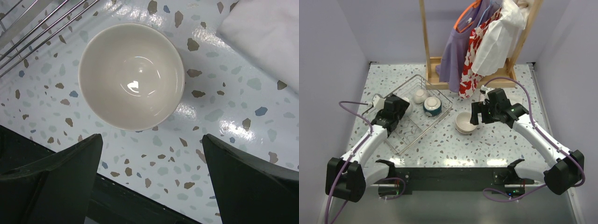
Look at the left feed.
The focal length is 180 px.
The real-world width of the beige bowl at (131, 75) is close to 114mm.
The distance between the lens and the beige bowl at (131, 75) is 255mm.
